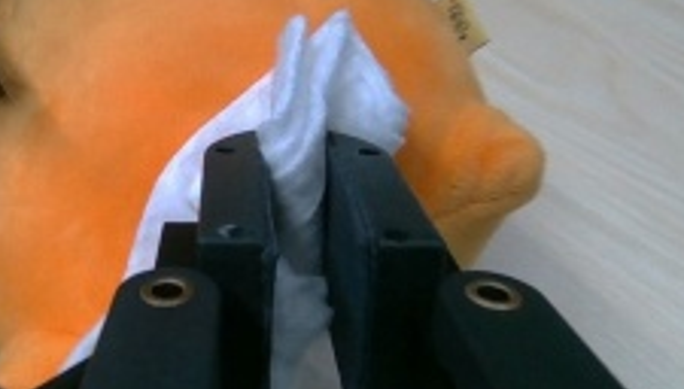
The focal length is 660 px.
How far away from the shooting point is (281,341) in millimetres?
90

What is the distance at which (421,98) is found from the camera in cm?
10.8

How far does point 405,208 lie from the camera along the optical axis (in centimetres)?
8.0

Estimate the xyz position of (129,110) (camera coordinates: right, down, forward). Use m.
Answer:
(-0.033, -0.013, 0.098)

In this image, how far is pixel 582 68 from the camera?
0.23m

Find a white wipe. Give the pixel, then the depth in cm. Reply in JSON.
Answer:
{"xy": [326, 98], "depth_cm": 10.0}

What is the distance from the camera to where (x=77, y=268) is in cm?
9.3

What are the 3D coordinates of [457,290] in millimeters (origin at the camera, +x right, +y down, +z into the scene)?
(11, 9, 71)

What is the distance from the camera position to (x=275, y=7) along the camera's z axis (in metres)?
0.10

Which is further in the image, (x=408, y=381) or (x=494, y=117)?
(x=494, y=117)

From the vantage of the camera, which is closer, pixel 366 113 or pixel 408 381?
pixel 408 381

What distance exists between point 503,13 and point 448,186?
0.17 m

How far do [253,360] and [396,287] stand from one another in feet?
0.06

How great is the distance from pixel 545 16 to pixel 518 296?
203 millimetres

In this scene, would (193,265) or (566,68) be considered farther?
(566,68)

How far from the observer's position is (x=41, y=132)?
96 mm

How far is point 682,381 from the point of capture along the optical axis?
17.7cm
